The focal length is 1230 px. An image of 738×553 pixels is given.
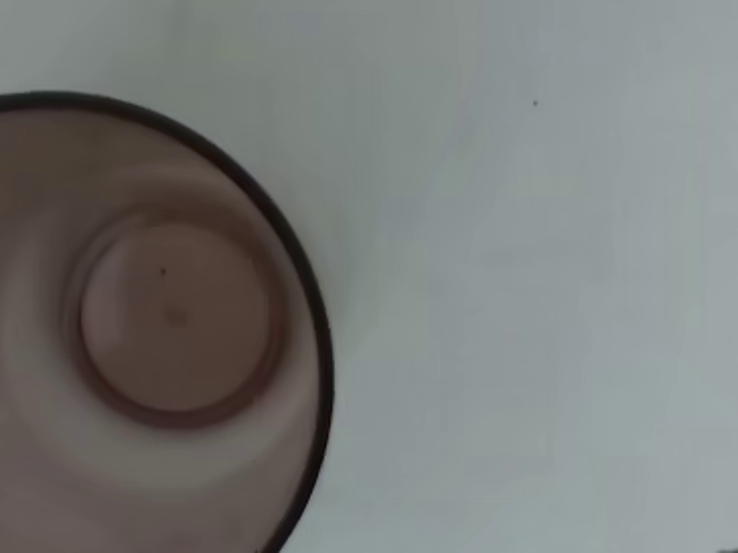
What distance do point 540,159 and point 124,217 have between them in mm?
74

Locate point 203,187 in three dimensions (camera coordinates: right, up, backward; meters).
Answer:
(-0.029, 0.016, -0.212)

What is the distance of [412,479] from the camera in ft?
0.713

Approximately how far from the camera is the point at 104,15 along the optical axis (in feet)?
0.692

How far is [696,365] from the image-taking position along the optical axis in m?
0.221

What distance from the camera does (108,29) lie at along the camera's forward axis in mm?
211

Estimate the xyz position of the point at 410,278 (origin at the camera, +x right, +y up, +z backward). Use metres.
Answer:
(0.007, 0.000, -0.220)

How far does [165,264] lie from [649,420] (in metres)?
0.089

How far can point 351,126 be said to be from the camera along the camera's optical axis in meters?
0.219

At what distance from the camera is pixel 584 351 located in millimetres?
220

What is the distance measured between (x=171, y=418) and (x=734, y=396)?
3.87 inches

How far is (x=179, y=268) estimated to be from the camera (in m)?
0.216

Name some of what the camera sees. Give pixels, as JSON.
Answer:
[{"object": "cup", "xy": [57, 373]}]

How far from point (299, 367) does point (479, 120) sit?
54 mm

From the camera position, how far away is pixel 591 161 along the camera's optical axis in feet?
0.722
